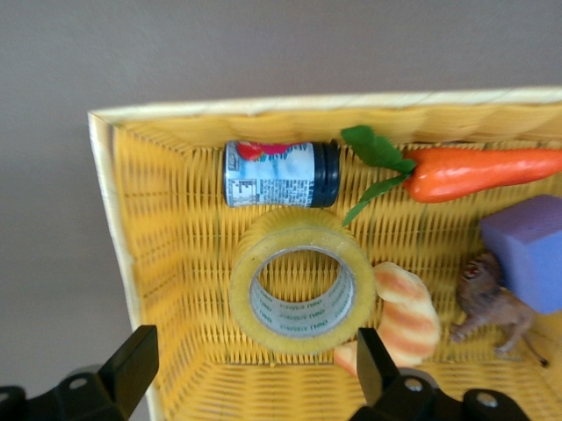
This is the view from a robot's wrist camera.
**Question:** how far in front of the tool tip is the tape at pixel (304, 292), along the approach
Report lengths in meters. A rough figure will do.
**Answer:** About 0.15 m

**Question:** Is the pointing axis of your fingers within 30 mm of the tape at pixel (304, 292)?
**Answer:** No

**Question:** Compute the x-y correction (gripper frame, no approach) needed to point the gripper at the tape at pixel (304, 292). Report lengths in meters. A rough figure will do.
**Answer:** Right 0.03 m; down 0.03 m

